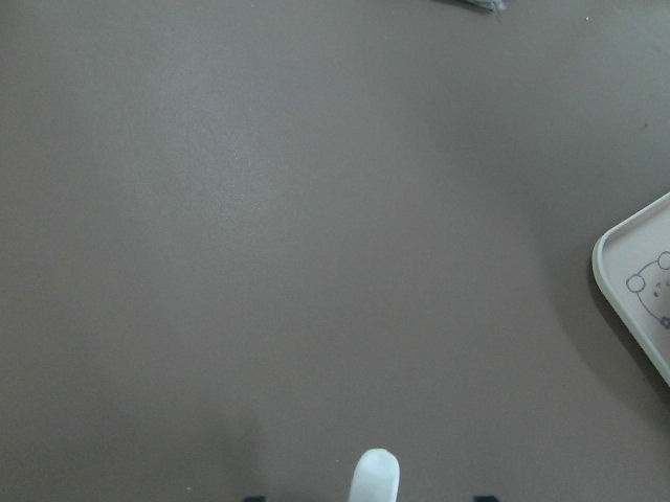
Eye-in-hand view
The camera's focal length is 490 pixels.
(1) how much farther is the spot at pixel (x=539, y=207) compared to the spot at pixel (x=328, y=206)
Use m. Leave out the unit.
Solution: 0.051
(2) how much farther is the spot at pixel (x=610, y=200) compared to the spot at pixel (x=538, y=312)
Use m. Leave out the unit.
Solution: 0.060
(3) Taking 0.6 m as the threshold, is the spot at pixel (x=42, y=78) beyond it from the camera? Yes or no?
Solution: no
(4) Need depth of the spot at pixel (x=446, y=439) from the camera. Use m. Leave out the unit.
Solution: 0.266
(5) Estimate the real-world distance between the spot at pixel (x=39, y=203) and the spot at pixel (x=610, y=200). Use m. Leave out the unit.
Solution: 0.388
(6) Report the depth value at the spot at pixel (x=39, y=203). Use m. Leave out the unit.
Solution: 0.253
(7) Compute the norm of the vector from the spot at pixel (x=539, y=207) to the spot at pixel (x=538, y=312). Use m. Leave out the unit.
Solution: 0.082
